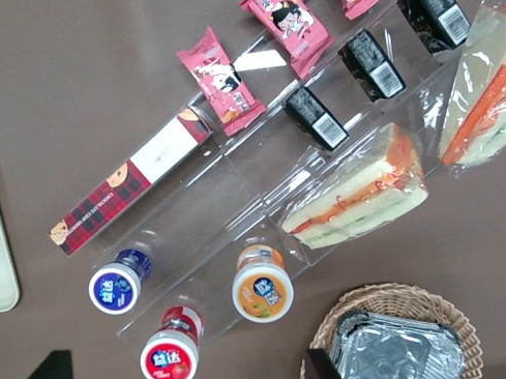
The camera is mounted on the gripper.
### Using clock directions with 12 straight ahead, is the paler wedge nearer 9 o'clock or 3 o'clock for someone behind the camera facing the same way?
3 o'clock

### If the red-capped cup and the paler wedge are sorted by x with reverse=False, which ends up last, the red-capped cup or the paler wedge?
The paler wedge

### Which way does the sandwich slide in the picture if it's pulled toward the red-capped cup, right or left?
Left

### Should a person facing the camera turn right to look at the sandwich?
No

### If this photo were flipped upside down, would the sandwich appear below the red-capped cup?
Yes

